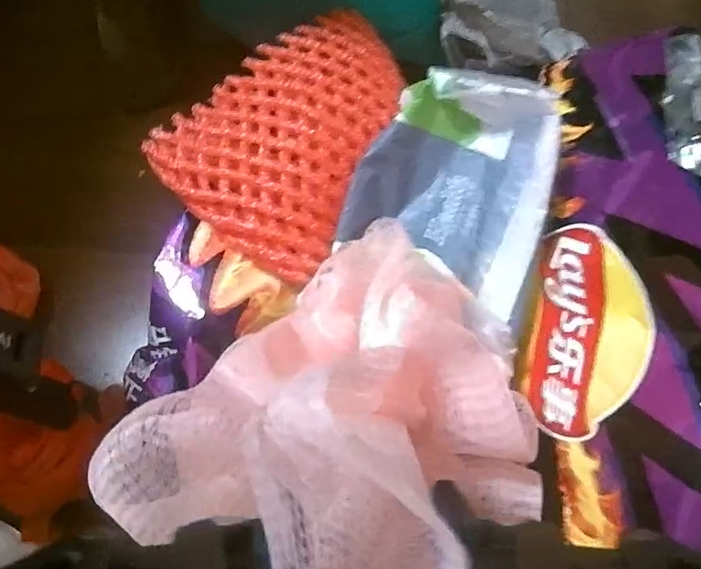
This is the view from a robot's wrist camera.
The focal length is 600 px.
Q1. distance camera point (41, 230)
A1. 27.9 centimeters or so.

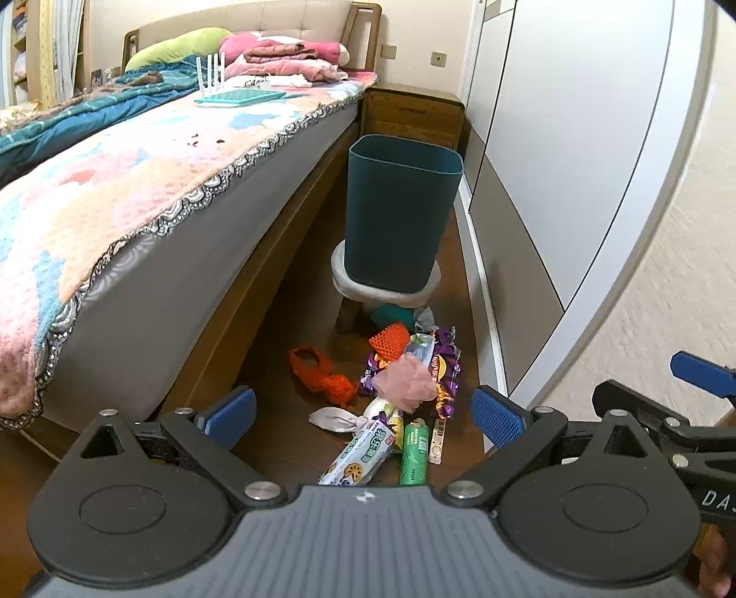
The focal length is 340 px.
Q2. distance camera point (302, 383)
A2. 74.5 centimeters or so.

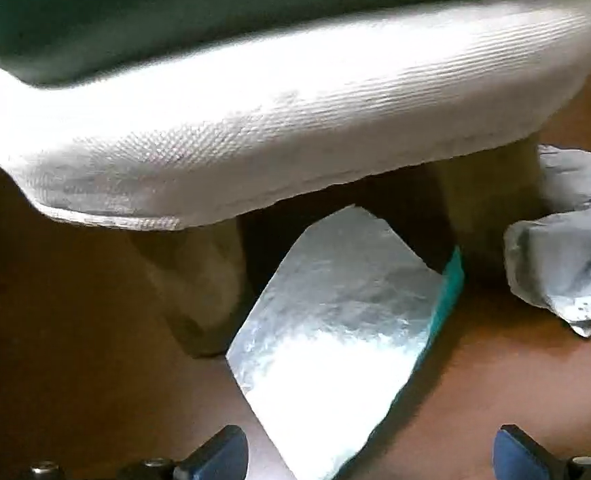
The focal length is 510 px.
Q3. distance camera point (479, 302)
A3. 23.8 centimeters or so.

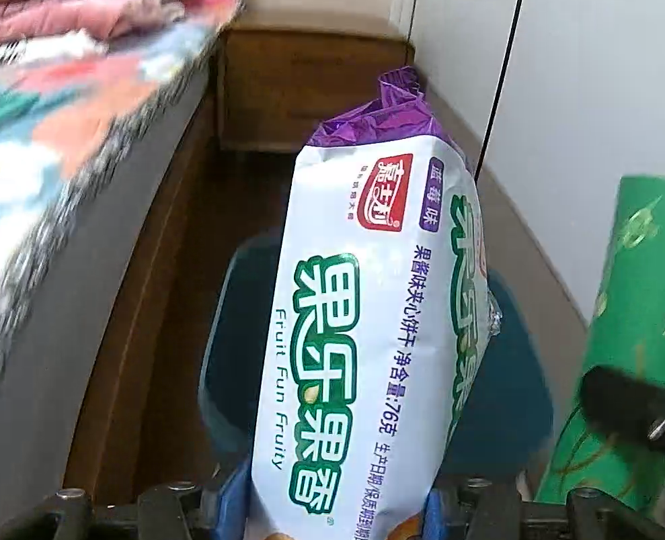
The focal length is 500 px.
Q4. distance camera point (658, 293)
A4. 15.3 centimeters or so.

